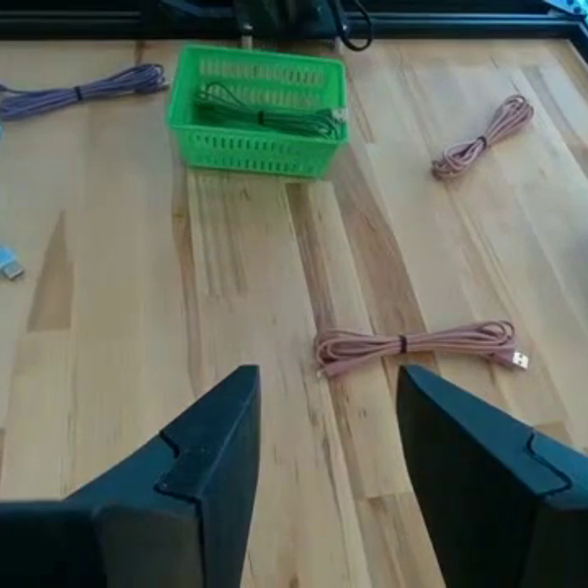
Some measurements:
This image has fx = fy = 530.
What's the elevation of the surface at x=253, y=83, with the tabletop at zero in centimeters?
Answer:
Its height is 2.8 cm.
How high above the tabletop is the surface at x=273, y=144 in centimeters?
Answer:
Its height is 4.3 cm.
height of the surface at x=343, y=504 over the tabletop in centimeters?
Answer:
It's 0.0 cm up.
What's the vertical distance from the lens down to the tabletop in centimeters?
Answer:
It's 36.0 cm up.
